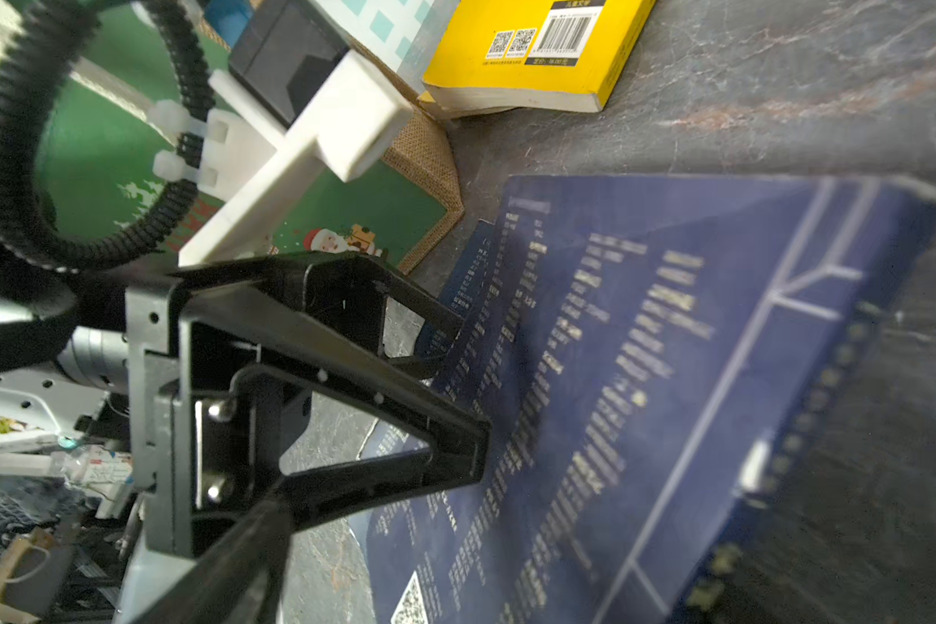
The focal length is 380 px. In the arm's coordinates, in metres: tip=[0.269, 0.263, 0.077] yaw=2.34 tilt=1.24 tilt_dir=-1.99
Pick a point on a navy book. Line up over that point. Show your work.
Navy book: at (629, 518)
Going straight down, the gripper lands at: (518, 533)
Gap right in the image ≈ 0.039 m
Gap up in the image ≈ -0.001 m
Image right, in the arm's axes = (cos(yaw), sin(yaw)) = (cos(2.34), sin(2.34)) = (-0.696, 0.718)
Image up, in the arm's axes = (-sin(yaw), cos(yaw)) = (-0.718, -0.696)
Move = gap right · image right + gap up · image up = 0.039 · (-0.696, 0.718) + (-0.001) · (-0.718, -0.696) = (-0.026, 0.029) m
New position = tip + move = (0.269, 0.263) + (-0.026, 0.029) = (0.243, 0.292) m
Length of the move = √((-0.026)² + 0.029²) = 0.039 m
Lined up before moving (within 0.02 m)? 0.039 ≥ 0.02, so no
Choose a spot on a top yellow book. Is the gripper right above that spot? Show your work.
Top yellow book: at (538, 40)
Going straight down, the gripper lands at: (518, 533)
Gap right in the image ≈ 0.036 m
Gap up in the image ≈ 0.236 m
Image right, in the arm's axes = (cos(yaw), sin(yaw)) = (cos(2.34), sin(2.34)) = (-0.696, 0.718)
Image up, in the arm's axes = (-sin(yaw), cos(yaw)) = (-0.718, -0.696)
Move = gap right · image right + gap up · image up = 0.036 · (-0.696, 0.718) + 0.236 · (-0.718, -0.696) = (-0.195, -0.138) m
New position = tip + move = (0.269, 0.263) + (-0.195, -0.138) = (0.074, 0.125) m
Length of the move = √((-0.195)² + (-0.138)²) = 0.239 m
Lined up (within 0.02 m)? 0.239 ≥ 0.02, so no
